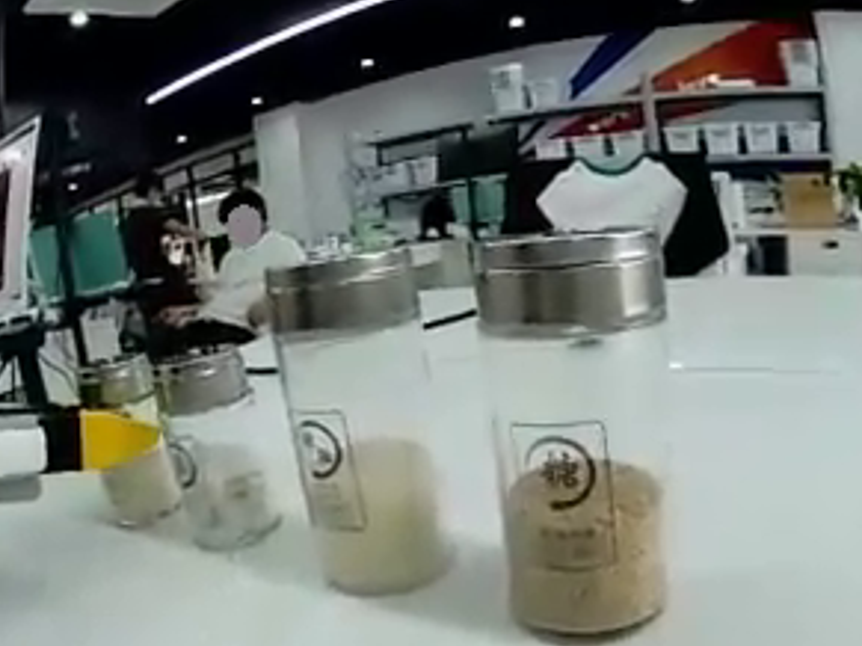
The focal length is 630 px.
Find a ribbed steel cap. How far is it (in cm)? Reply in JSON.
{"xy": [543, 282], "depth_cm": 15.3}
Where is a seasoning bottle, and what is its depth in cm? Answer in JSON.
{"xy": [202, 386], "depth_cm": 24.7}
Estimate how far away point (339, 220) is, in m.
5.70
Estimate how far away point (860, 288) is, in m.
0.80
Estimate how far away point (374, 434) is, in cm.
20.5
